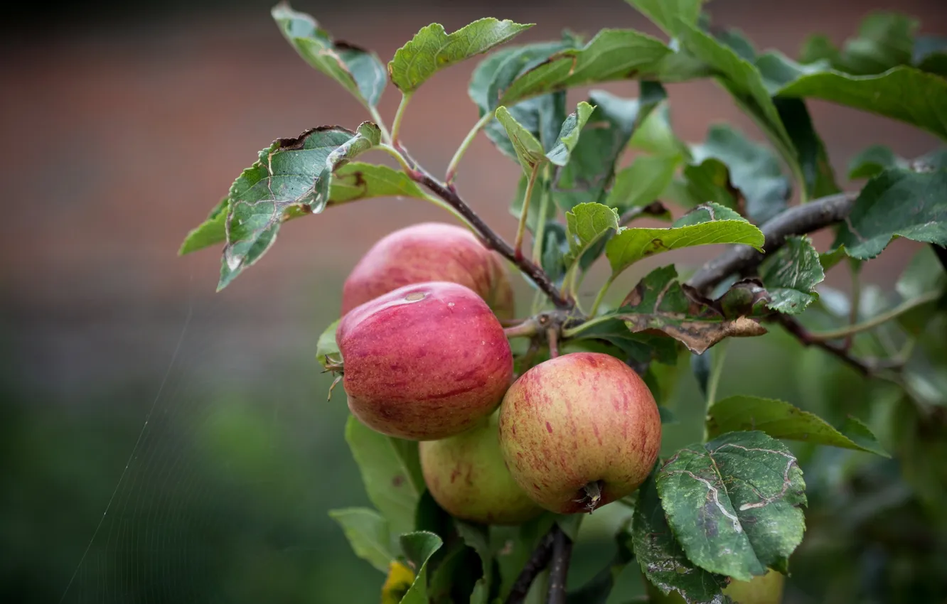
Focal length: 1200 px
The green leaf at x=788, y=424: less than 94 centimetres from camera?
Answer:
yes
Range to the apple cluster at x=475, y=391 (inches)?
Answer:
18.0 inches
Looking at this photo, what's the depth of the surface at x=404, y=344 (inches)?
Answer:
17.7 inches
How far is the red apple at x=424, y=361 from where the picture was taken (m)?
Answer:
0.449 metres
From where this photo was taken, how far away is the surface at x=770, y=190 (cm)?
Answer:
62.0 centimetres
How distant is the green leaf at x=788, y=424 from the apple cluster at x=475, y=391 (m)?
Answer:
0.133 metres
